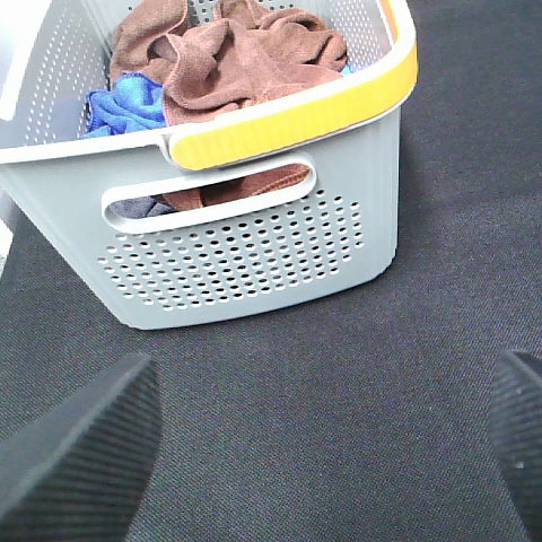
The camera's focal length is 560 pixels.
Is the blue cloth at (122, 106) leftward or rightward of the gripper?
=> Left
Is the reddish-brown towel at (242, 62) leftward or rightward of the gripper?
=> Left
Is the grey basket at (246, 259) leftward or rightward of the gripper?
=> Left
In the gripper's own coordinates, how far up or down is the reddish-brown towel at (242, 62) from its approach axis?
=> 4.8 centimeters up
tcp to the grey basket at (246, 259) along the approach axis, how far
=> 24.5 centimeters
